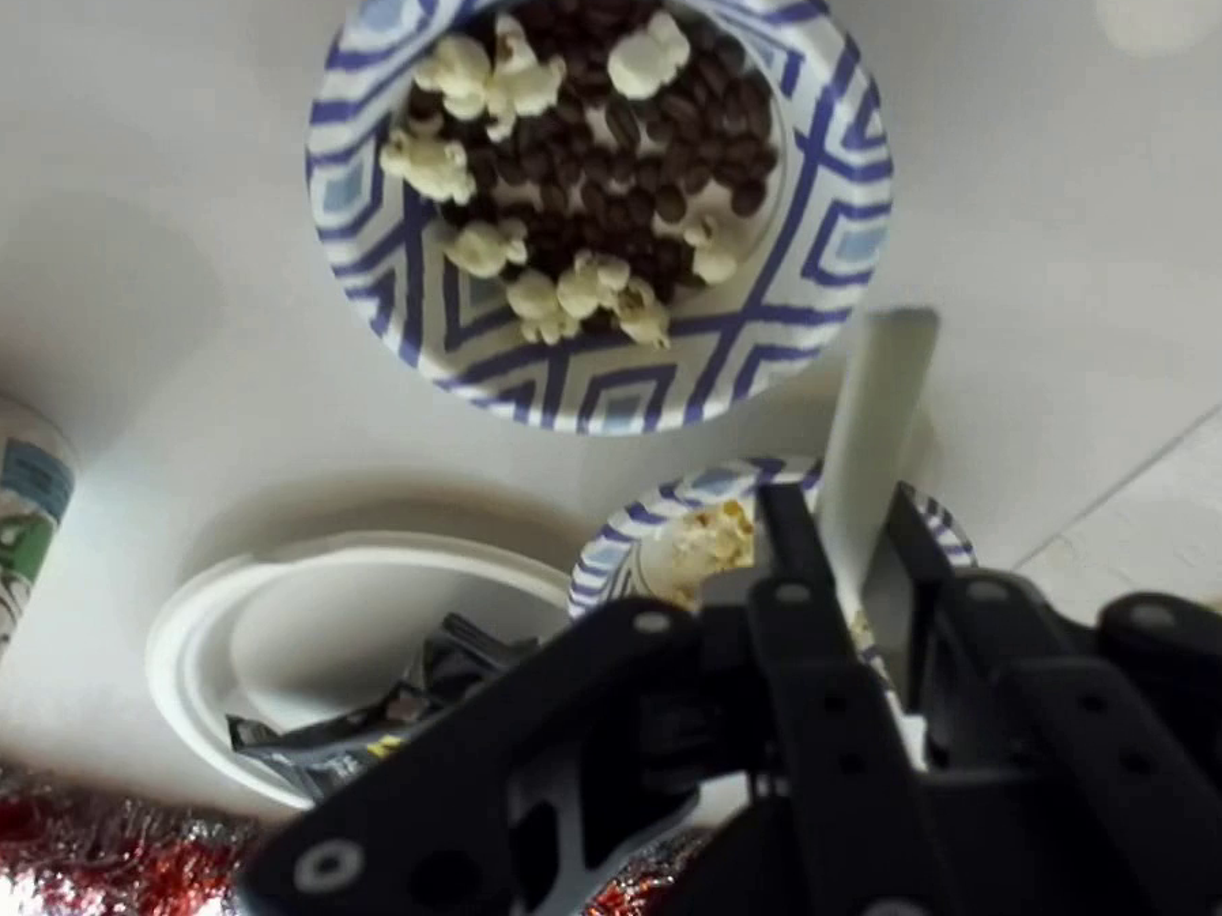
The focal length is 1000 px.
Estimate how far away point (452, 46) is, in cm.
24.7
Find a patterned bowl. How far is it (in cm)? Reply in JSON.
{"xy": [592, 383], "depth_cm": 31.2}
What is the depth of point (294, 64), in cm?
26.7
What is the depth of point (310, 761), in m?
0.412
